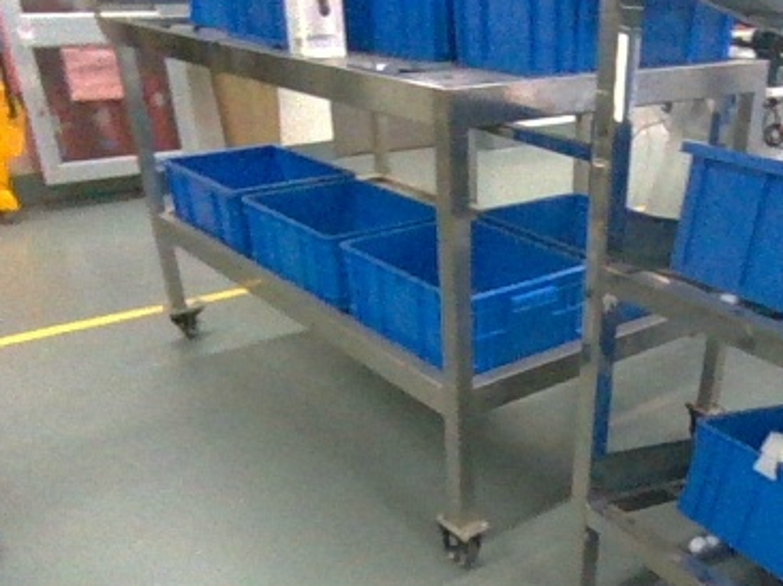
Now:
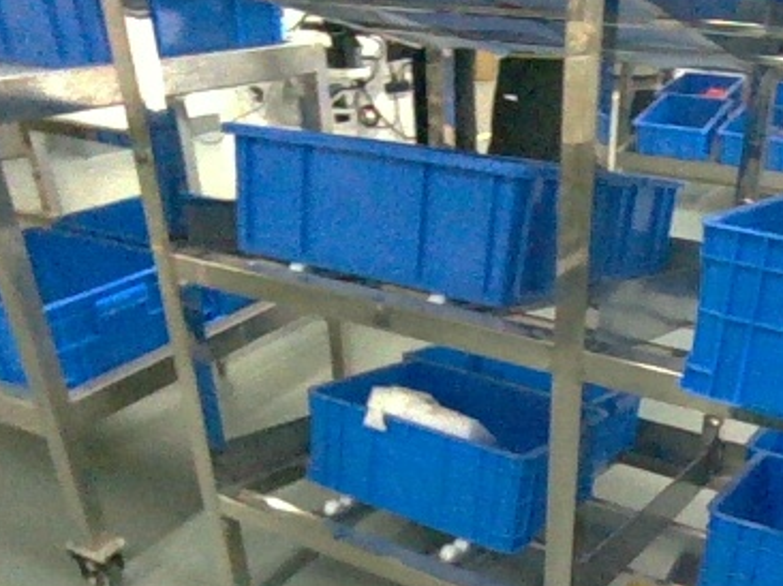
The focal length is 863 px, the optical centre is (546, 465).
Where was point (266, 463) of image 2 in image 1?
[634, 481]
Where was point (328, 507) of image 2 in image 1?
[694, 544]
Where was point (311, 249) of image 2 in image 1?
[750, 282]
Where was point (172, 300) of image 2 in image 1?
[593, 311]
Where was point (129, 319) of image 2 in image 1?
[535, 318]
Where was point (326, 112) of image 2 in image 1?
[754, 133]
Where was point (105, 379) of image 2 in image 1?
[504, 371]
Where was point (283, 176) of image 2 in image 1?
[737, 204]
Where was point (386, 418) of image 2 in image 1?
[779, 467]
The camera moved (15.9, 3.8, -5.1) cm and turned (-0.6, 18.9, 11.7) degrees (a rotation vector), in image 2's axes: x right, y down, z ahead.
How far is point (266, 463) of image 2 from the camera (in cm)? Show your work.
In image 1: (634, 481)
Lens distortion: small
Corrected for the turn = (634, 481) rotated by (0.6, -18.9, -11.7) degrees = (348, 483)
Shift in x = 348 - 266 = 82 px
Pixels from centre = 348 - 546 = -198 px
Depth = (focal length * move right - pixels from centre * move ahead) / shift = (863 * 15.9 - (-198) * (-5.1)) / 82 = (13721.7 - 1009.8) / 82 = 12711.9 / 82 = 155.0 cm
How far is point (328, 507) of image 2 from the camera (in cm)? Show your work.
In image 1: (694, 544)
Lens distortion: small
Corrected for the turn = (694, 544) rotated by (0.6, -18.9, -11.7) degrees = (421, 532)
Shift in x = 421 - 328 = 93 px
Pixels from centre = 421 - 546 = -125 px
Depth = (focal length * move right - pixels from centre * move ahead) / shift = (863 * 15.9 - (-125) * (-5.1)) / 93 = (13721.7 - 637.5) / 93 = 13084.2 / 93 = 140.7 cm
